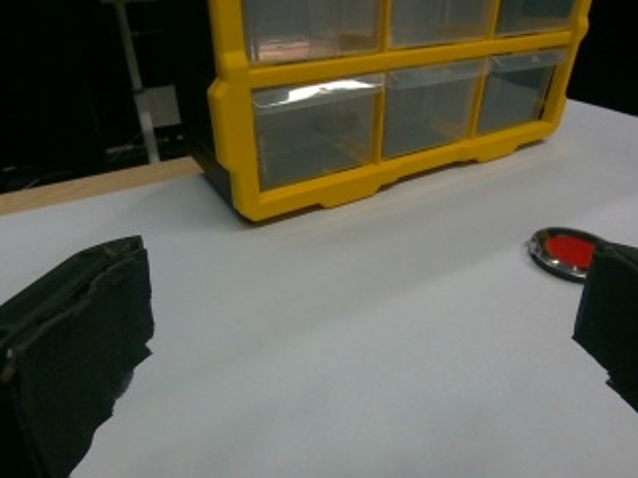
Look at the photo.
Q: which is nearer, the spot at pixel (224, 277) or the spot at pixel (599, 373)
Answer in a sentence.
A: Pretty sure it's the spot at pixel (599, 373).
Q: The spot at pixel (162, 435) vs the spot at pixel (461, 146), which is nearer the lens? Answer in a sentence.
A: It's the spot at pixel (162, 435).
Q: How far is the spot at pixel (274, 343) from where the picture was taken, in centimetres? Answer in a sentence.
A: That's 24.6 centimeters.
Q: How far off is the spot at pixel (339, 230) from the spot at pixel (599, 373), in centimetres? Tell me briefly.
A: Roughly 19.5 centimeters in a straight line.
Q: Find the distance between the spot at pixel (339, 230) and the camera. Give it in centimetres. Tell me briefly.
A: Estimated at 34.7 centimeters.
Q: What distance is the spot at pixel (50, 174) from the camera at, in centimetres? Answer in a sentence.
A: It's about 174.3 centimeters away.
